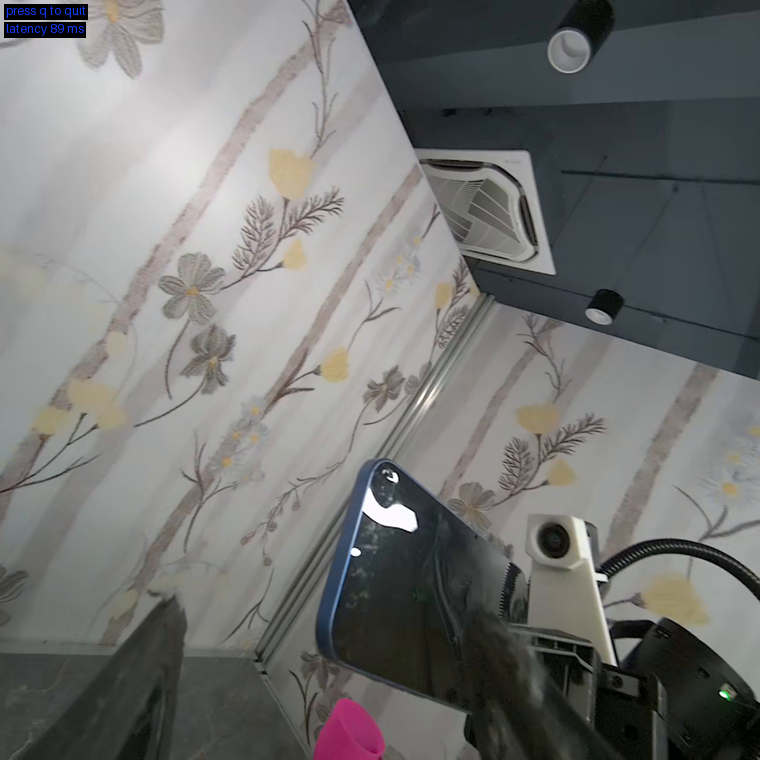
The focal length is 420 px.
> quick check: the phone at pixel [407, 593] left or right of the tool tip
Pretty sure it's right.
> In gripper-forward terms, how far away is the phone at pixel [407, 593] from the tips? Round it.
Roughly 0.05 metres.
